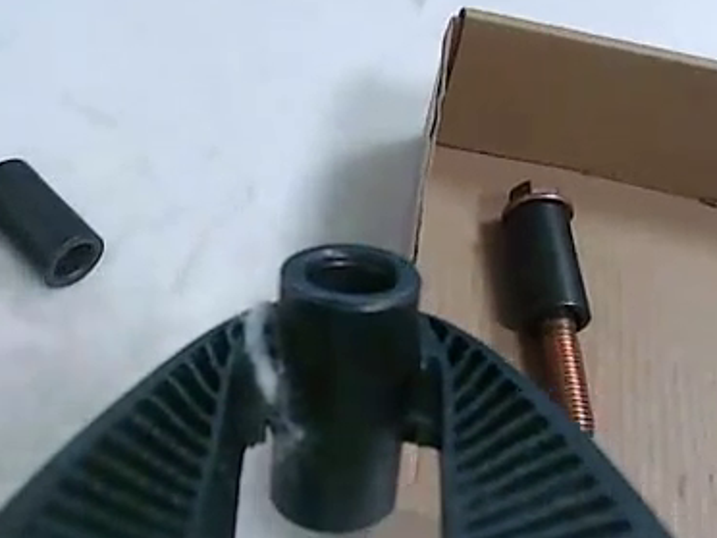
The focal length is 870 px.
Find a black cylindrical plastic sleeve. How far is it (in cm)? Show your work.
Pixel: (10, 195)
Edge pixels: (13, 245), (61, 197)
Size in the image = √((61 − 13)² + (245 − 197)²) = 68 px
True size ≈ 1.8 cm
Distance = focal length × true size / size in the image = 870 × 1.8 / 68 = 23.0 cm
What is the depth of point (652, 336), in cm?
27.1
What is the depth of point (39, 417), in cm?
21.9
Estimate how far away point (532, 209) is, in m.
0.275
